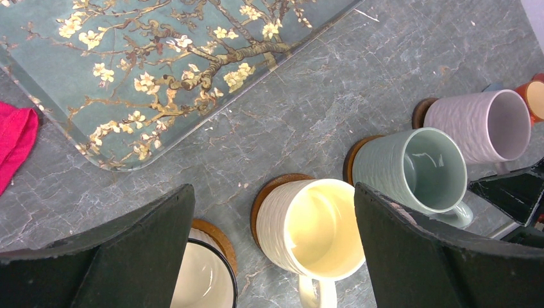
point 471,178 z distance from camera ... 17.0 inches
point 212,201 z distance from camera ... 12.4 inches
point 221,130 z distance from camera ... 13.0 inches
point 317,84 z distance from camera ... 14.8 inches
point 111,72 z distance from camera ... 11.8 inches
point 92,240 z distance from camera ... 3.0 inches
